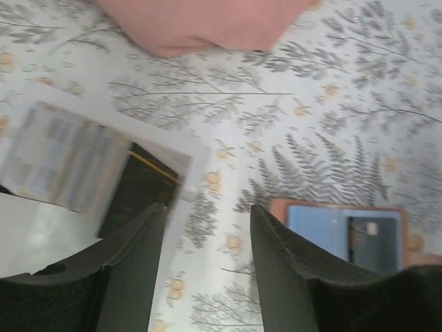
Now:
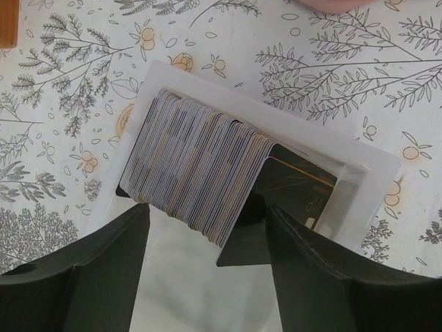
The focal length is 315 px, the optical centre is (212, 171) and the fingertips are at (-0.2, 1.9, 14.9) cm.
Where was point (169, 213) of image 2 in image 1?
[51, 200]
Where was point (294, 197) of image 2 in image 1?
[148, 187]
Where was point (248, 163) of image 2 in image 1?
[114, 156]
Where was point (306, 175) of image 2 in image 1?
[156, 170]
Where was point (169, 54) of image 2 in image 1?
[29, 77]
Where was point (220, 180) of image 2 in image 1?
[94, 170]
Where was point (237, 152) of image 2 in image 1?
[105, 149]
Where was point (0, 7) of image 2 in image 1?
out of view
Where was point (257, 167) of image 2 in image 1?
[121, 158]
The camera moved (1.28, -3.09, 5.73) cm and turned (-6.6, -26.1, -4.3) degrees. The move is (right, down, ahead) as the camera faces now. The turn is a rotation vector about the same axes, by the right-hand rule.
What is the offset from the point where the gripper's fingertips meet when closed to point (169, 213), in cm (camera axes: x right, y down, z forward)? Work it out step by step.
In image 1: (51, 200)
Lens distortion: small
Corrected for the turn = (51, 200) rotated by (6.6, 26.1, 4.3) degrees = (207, 156)
Shift in y = 156 - 213 = -57 px
Pixels from centre = 156 - 171 = -15 px
Depth = (focal length · move down - pixels from centre · move ahead) / shift = (315 · (-3.09) - (-15) · 5.73) / (-57) = (-973.35 - (-85.95)) / (-57) = -887.4 / (-57) = 15.6 cm
Right of the camera = (x - centre x) · depth / focal length = (169 - 212) · 15.6 / 315 = -2.1 cm
Down from the camera = (y - centre y) · depth / focal length = (213 - 171) · 15.6 / 315 = 2.1 cm
Offset = (right, down, depth) - fingertips = (-2.1, 2.1, 15.6) - (-0.2, 1.9, 14.9) = (-1.9, 0.2, 0.7) cm
Is that point where the fingertips would close? yes
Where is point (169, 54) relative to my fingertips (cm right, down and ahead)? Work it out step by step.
In image 1: (29, 77)
Lens distortion: small, but the parallax is too slight for a reliable depth
Depth by eye ≈ 23.5 cm
Right of the camera = (x - centre x) · depth / focal length = (169 - 212) · 23.5 / 315 = -3.2 cm
Down from the camera = (y - centre y) · depth / focal length = (54 - 171) · 23.5 / 315 = -8.7 cm
Offset = (right, down, depth) - fingertips = (-3.2, -8.7, 23.5) - (-0.2, 1.9, 14.9) = (-3.0, -10.6, 8.6) cm
Is that point where the fingertips would close? no
